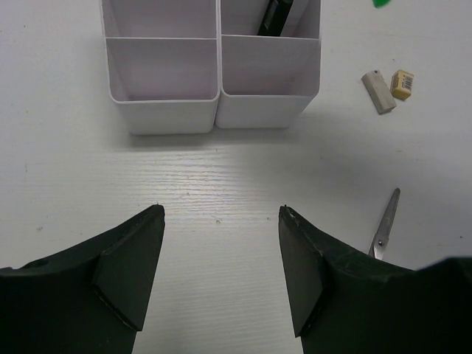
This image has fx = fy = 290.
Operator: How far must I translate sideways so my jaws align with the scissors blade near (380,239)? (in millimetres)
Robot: right 170 millimetres
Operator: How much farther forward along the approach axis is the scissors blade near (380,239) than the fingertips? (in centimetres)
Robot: approximately 6.9 centimetres
